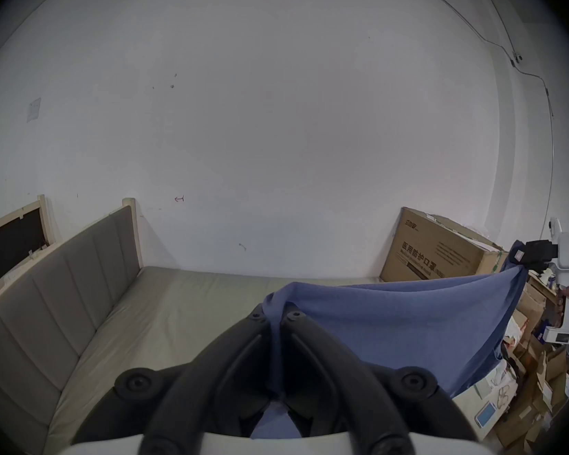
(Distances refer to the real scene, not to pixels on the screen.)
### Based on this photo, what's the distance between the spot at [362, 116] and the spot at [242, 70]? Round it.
~61 cm.

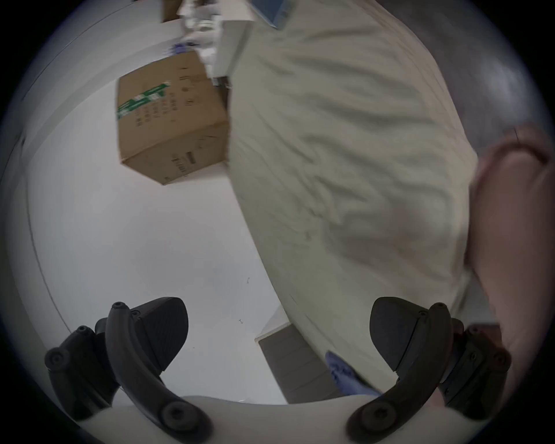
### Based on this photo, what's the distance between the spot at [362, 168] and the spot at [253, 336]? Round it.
~159 cm.

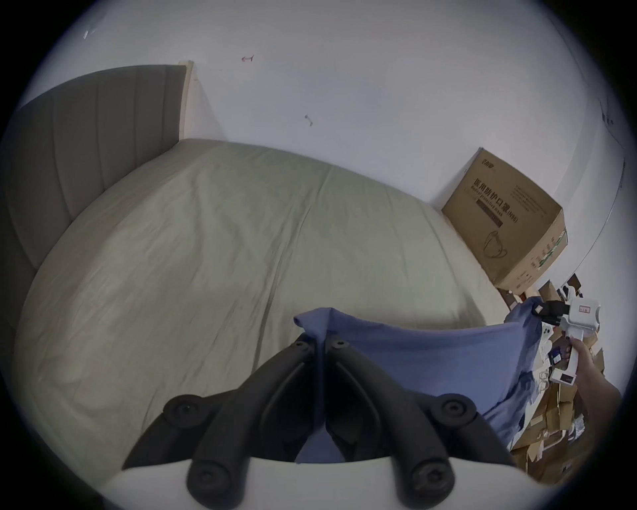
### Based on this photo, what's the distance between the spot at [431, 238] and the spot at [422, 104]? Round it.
~62 cm.

